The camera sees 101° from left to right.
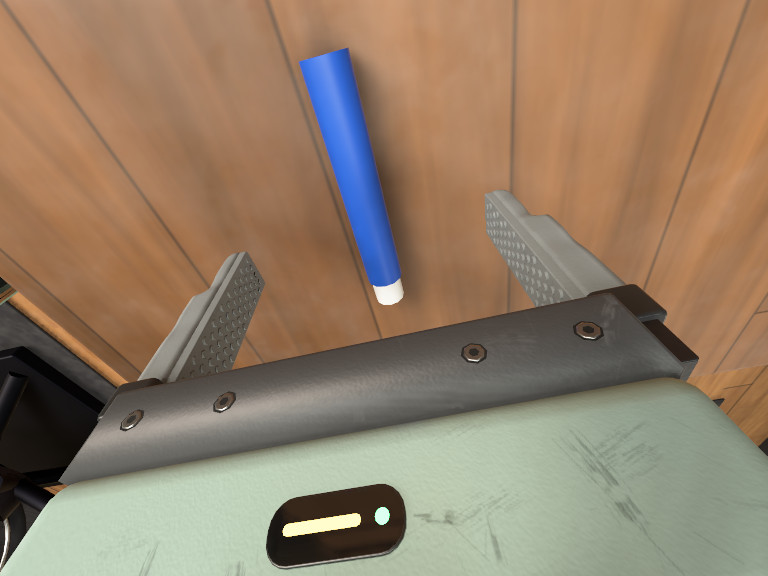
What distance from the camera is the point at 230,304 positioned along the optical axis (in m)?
0.126

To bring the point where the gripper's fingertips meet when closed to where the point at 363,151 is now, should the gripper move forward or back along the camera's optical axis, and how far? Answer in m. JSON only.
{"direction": "forward", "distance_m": 0.027}

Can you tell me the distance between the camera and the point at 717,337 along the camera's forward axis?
0.332 m

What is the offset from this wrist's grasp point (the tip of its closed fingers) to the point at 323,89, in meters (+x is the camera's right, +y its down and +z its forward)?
(-0.022, -0.076, 0.006)

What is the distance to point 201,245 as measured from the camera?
0.766 feet

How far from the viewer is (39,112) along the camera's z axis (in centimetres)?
17.8

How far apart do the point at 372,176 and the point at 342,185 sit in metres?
0.019

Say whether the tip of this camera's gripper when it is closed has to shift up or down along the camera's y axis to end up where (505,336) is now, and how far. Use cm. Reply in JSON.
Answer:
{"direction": "down", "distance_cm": 3.1}

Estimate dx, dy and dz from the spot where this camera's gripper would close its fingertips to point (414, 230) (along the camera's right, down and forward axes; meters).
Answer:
(0.031, -0.020, 0.085)

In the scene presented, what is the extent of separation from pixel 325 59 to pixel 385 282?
0.442ft

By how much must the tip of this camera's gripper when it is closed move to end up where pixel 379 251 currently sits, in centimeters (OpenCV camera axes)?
(0.5, -0.3, 6.5)

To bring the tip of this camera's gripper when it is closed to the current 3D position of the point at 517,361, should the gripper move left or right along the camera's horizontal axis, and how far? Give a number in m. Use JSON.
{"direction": "right", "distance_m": 0.032}

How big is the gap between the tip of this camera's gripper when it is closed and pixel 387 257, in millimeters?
70

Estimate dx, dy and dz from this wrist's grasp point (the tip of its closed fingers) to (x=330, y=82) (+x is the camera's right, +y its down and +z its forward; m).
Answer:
(-0.018, -0.078, 0.004)

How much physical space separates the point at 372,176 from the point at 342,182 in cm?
1.8

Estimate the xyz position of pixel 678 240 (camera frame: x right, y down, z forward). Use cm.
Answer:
(23.5, -3.8, 25.4)

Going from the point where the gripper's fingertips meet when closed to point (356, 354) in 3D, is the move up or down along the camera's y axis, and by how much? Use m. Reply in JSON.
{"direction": "down", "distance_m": 0.036}

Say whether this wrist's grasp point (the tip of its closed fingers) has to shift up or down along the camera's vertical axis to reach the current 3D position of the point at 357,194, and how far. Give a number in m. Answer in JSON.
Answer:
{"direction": "up", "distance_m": 0.034}

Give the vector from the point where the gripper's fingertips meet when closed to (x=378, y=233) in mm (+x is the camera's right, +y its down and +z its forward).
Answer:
(4, -13, 57)

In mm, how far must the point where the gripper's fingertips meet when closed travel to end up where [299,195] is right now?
90
